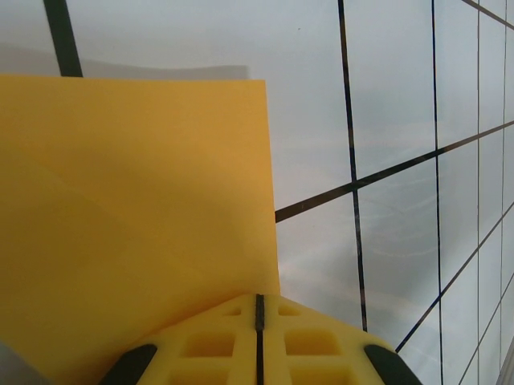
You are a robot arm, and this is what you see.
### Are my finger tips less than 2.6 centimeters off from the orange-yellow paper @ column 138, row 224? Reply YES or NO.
NO

